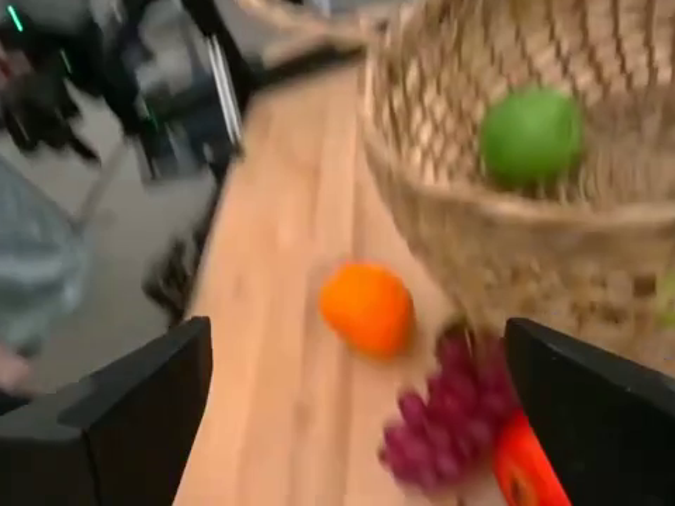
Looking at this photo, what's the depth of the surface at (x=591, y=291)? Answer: The surface at (x=591, y=291) sits about 7.1in away.
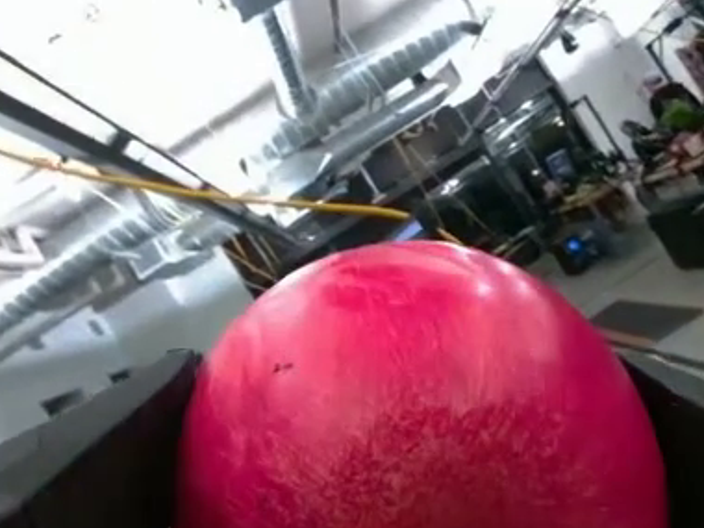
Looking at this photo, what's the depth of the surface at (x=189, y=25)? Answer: The surface at (x=189, y=25) sits about 124.8in away.
